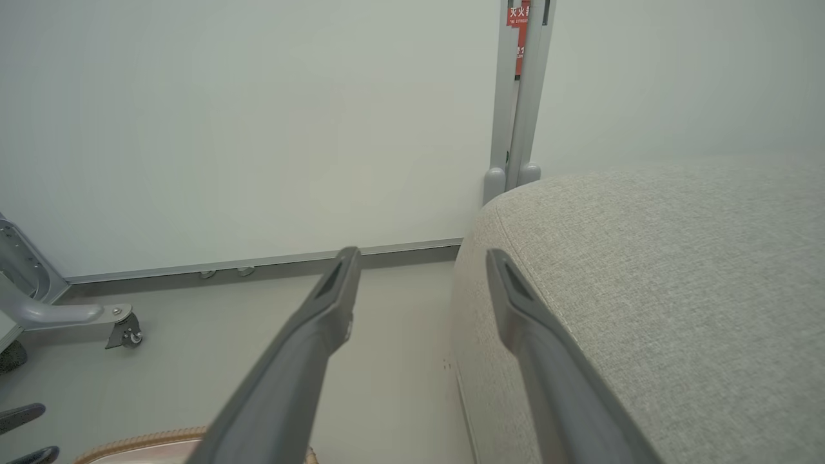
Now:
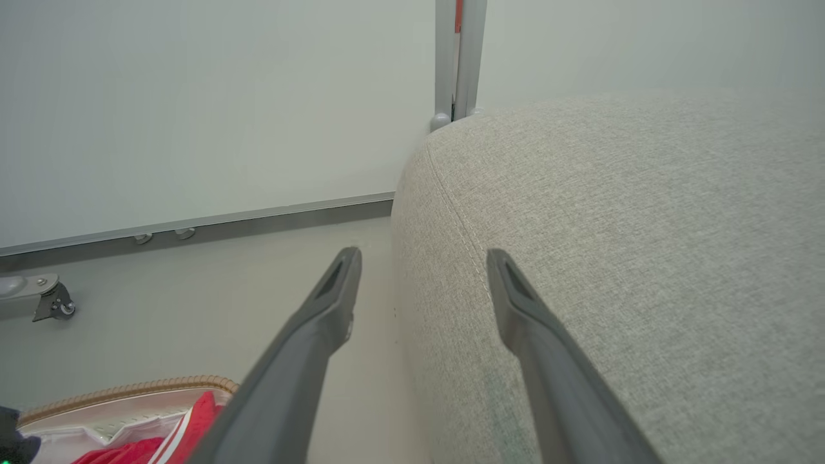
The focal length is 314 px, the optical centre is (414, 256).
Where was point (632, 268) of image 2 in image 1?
[739, 369]
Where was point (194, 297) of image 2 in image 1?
[251, 334]
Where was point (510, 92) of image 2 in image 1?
[565, 148]
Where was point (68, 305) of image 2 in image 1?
[137, 334]
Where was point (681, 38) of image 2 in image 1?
[741, 95]
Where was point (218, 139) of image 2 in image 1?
[288, 189]
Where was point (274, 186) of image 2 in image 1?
[333, 232]
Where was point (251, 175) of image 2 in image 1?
[313, 222]
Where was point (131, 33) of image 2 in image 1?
[222, 97]
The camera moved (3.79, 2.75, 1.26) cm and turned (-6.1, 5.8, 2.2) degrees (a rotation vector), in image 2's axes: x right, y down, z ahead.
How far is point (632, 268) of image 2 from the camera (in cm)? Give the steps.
Same point in image 1: (739, 369)
Lens distortion: too large to triangulate
Depth by eye ≈ 15.5 cm
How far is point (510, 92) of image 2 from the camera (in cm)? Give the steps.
Same point in image 1: (565, 148)
Lens distortion: small
With the camera's turn undone = (565, 148) rotated by (6.1, -5.8, -2.2) degrees = (528, 109)
Parallax in x = 528 − 510 = 18 px
Pixels from centre = 528 − 414 = 114 px
Depth = (focal length × move right − pixels from centre × move ahead) ÷ parallax = (314 × 3.79 − 114 × 1.26) ÷ 18 = (1190.06 − 143.64) ÷ 18 = 1046.42 ÷ 18 = 58.1 cm
